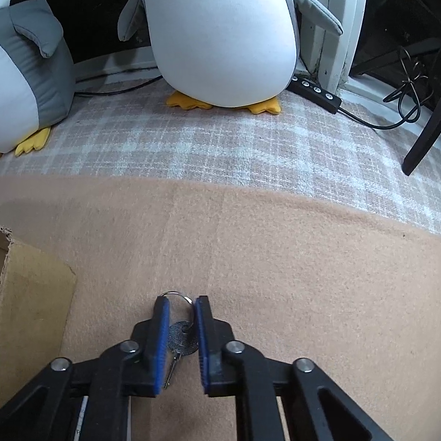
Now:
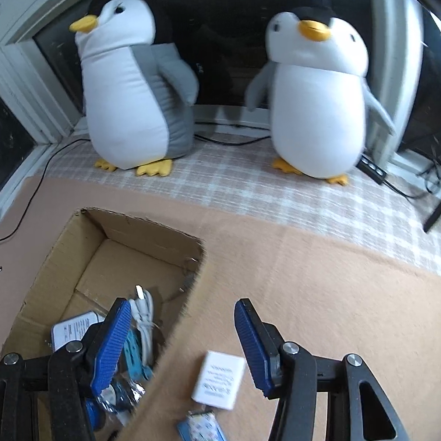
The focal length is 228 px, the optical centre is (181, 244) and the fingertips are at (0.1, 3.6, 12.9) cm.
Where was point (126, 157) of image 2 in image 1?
[1, 138]
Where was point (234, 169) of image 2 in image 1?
[116, 119]
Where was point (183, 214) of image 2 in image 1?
[48, 192]
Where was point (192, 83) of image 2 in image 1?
[52, 30]
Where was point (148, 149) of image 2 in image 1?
[19, 123]
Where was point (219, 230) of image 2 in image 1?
[85, 206]
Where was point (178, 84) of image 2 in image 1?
[35, 37]
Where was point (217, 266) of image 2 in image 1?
[82, 258]
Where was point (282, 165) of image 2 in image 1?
[180, 100]
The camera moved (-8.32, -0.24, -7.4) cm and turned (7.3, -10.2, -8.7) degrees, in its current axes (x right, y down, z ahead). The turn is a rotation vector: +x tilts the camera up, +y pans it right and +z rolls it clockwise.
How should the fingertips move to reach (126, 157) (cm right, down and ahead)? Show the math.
Same point in image 1: (1, 138)
Lens distortion: too large to triangulate
Depth by eye ≈ 31.6 cm
Right of the camera ≈ -8.2 cm
Down from the camera ≈ -13.0 cm
From the fingertips = (right, down, depth) - fingertips = (-8.2, -13.0, 31.6) - (0.1, 3.6, 12.9) = (-8.3, -16.6, 18.7) cm
If I closed now, would that point be between the fingertips? no
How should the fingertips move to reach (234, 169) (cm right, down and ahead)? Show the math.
Same point in image 1: (116, 119)
Lens distortion: too large to triangulate
Depth by eye ≈ 29.6 cm
Right of the camera ≈ 7.2 cm
Down from the camera ≈ -10.4 cm
From the fingertips = (right, down, depth) - fingertips = (7.2, -10.4, 29.6) - (0.1, 3.6, 12.9) = (7.1, -14.0, 16.7) cm
If I closed now, would that point be between the fingertips? no
